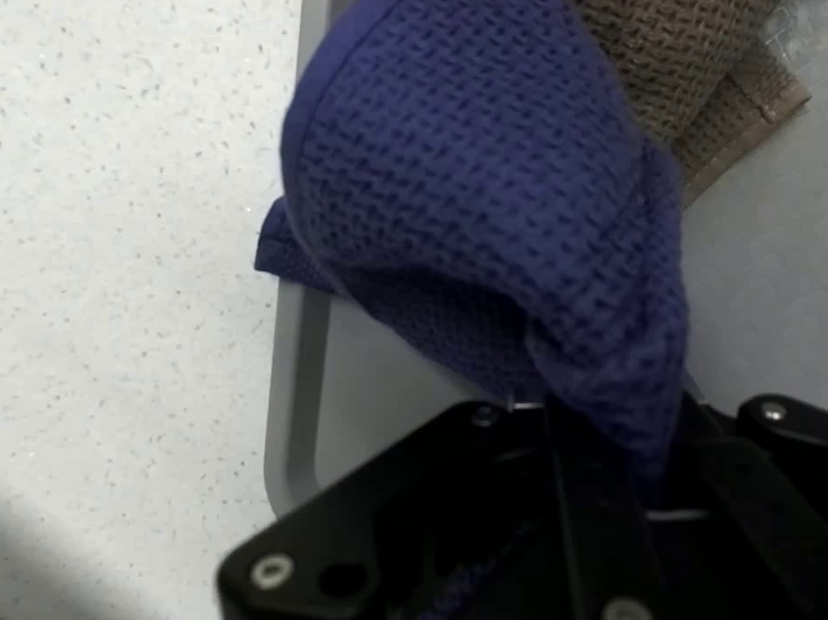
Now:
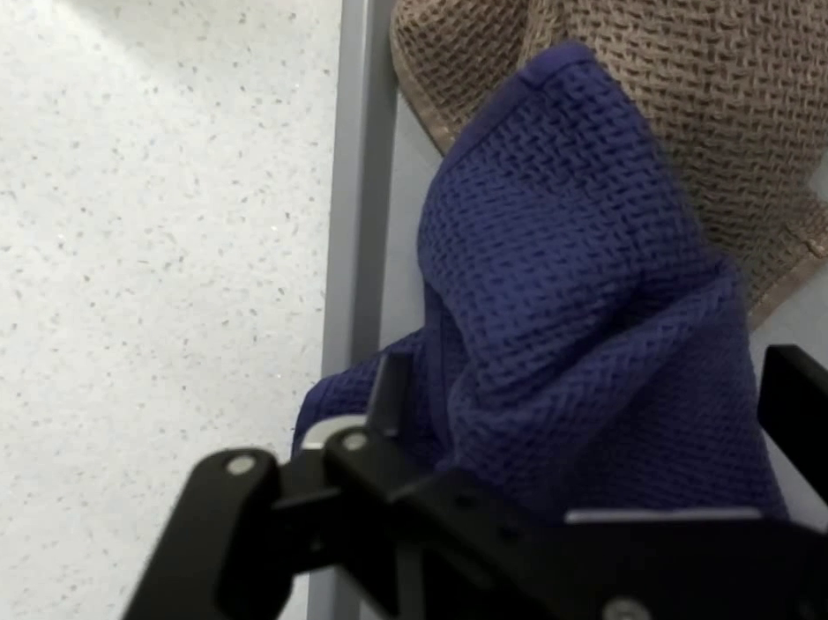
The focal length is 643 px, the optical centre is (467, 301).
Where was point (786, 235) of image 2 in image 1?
[741, 98]
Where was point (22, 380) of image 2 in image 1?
[8, 198]
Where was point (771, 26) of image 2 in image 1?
out of view
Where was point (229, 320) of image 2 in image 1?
[202, 151]
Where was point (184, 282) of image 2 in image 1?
[160, 110]
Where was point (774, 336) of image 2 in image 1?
[722, 200]
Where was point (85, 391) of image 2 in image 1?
[67, 213]
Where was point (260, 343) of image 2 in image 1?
[231, 176]
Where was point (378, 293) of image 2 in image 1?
hidden
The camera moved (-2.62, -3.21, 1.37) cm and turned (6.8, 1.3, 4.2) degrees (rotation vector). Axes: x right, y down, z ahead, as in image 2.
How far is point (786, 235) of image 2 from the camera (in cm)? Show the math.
Same point in image 1: (741, 98)
Lens distortion: small
Corrected for the turn = (741, 98) rotated by (-6.8, -1.3, -4.2) degrees = (704, 163)
Disparity in x = 704 - 786 = -82 px
Pixels from centre = 704 - 467 = 237 px
Depth = (focal length * move right - pixels from centre * move ahead) / disparity = (643 * (-2.62) - 237 * 1.37) / (-82) = (-1684.66 - 324.69) / (-82) = -2009.35 / (-82) = 24.5 cm
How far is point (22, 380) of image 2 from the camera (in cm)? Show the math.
Same point in image 1: (8, 198)
Lens distortion: small
Corrected for the turn = (8, 198) rotated by (-6.8, -1.3, -4.2) degrees = (-14, 309)
Disparity in y = 309 - 380 = -71 px
Pixels from centre = 309 - 301 = 8 px
Depth = (focal length * move down - pixels from centre * move ahead) / disparity = (643 * (-3.21) - 8 * 1.37) / (-71) = (-2064.03 - 10.96) / (-71) = -2074.99 / (-71) = 29.2 cm
